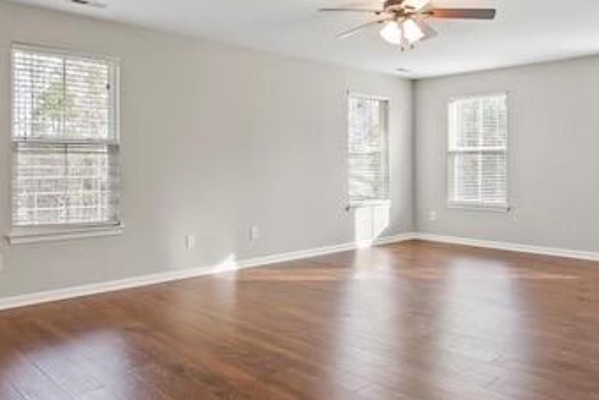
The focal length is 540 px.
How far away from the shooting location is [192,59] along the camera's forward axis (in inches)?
217

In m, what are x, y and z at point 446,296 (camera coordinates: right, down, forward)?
(1.28, 0.83, 4.65)

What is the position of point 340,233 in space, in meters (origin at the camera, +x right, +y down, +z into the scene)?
(0.56, 0.43, 7.14)

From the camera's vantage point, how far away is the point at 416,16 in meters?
3.88

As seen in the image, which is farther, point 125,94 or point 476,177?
point 476,177

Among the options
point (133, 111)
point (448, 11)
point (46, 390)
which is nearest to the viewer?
point (46, 390)

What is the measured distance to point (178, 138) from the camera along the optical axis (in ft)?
17.9

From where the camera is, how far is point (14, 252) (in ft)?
14.8

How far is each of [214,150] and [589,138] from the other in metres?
4.37

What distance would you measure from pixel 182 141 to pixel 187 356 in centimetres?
269

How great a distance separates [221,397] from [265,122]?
3.93 m

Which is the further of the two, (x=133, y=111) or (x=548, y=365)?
(x=133, y=111)

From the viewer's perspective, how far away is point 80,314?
4.30 m

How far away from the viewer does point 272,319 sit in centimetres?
407

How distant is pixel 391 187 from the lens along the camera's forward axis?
7827 millimetres

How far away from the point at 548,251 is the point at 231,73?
14.5 ft

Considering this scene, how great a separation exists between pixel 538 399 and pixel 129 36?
175 inches

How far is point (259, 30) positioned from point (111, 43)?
4.50 feet

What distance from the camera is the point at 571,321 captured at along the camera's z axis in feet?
12.7

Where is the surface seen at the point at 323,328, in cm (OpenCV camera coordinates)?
(17, 90, 384)

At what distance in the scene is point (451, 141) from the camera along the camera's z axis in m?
7.66

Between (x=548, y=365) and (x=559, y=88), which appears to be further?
(x=559, y=88)

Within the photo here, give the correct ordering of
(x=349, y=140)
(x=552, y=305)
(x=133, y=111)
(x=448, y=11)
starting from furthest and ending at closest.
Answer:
(x=349, y=140) > (x=133, y=111) > (x=552, y=305) > (x=448, y=11)
